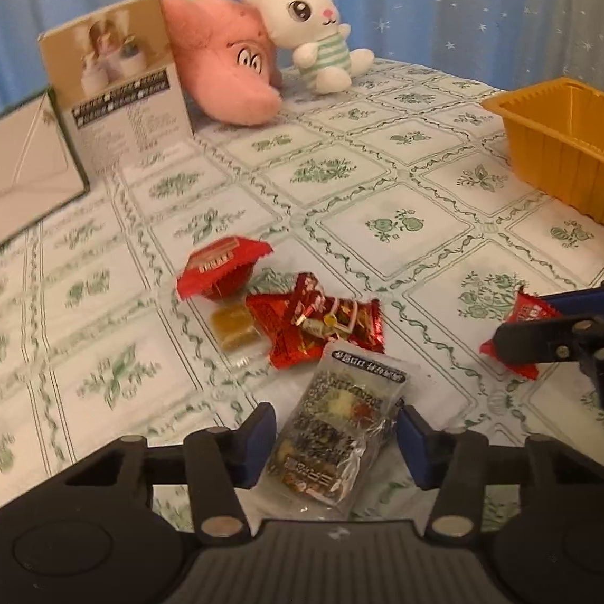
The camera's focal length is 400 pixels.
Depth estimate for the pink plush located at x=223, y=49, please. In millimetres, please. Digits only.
364
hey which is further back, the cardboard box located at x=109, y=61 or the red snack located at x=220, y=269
cardboard box
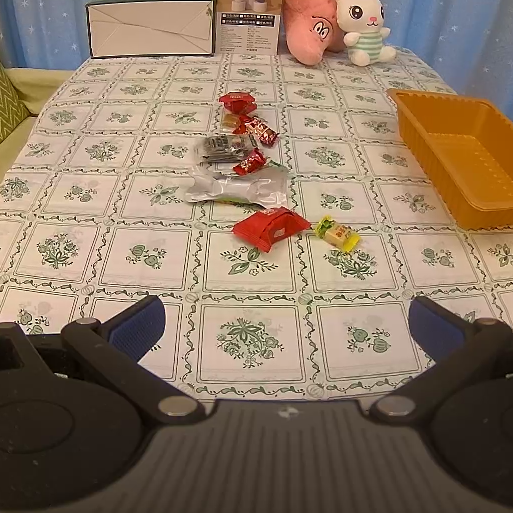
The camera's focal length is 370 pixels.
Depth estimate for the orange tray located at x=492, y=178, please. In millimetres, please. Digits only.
517
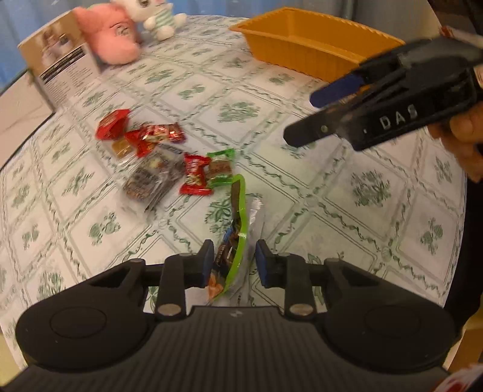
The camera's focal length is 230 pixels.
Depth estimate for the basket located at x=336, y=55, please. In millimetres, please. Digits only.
227
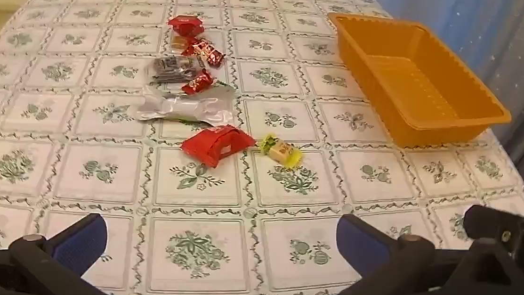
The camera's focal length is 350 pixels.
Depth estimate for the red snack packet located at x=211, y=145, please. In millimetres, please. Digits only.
360
